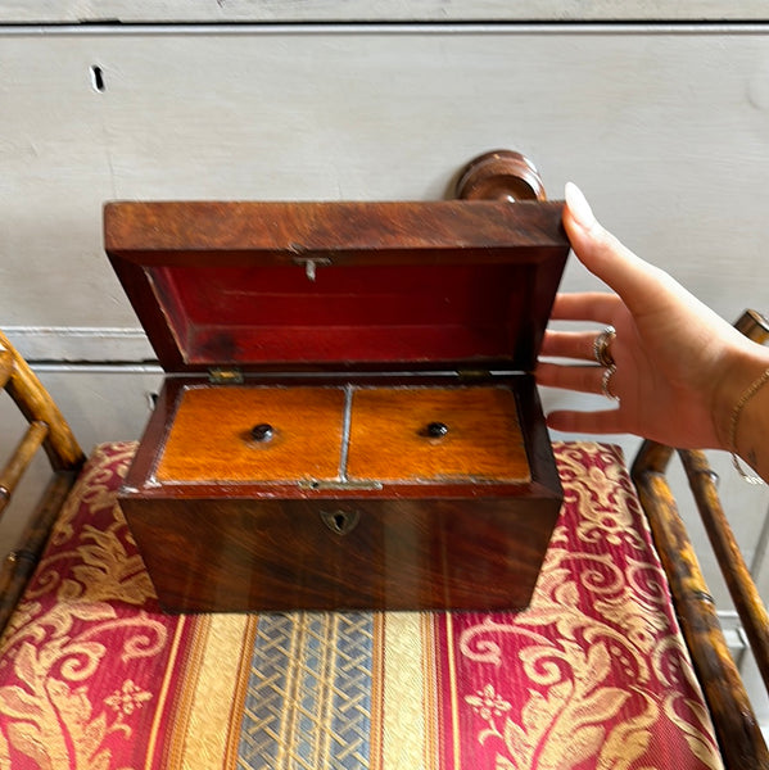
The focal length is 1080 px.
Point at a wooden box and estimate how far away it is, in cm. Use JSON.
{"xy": [343, 401], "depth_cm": 56.7}
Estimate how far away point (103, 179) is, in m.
0.611
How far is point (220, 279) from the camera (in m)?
0.560
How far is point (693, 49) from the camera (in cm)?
56.1
